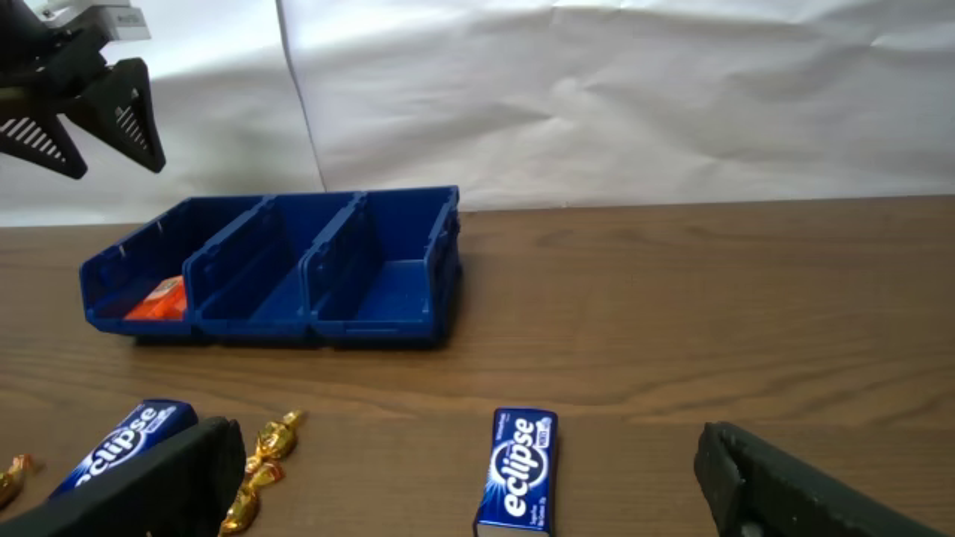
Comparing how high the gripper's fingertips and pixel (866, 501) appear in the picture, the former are higher.
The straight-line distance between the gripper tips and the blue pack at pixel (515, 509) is 0.169 meters.
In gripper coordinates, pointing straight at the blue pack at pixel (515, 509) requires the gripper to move down.
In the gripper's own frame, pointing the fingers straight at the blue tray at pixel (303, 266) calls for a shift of 0.135 meters left and 0.097 meters down.
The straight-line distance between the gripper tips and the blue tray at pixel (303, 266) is 0.303 meters.
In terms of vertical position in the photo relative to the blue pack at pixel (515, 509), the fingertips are further up.
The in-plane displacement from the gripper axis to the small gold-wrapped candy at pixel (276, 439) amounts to 0.130 meters left and 0.168 meters down.
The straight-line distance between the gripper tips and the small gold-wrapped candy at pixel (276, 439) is 0.259 meters.
